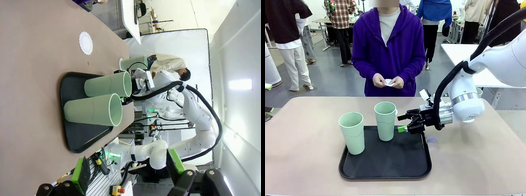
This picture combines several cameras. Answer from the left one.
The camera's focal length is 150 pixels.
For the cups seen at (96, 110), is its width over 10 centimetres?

no

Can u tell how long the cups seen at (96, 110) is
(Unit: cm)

approximately 17.0 centimetres

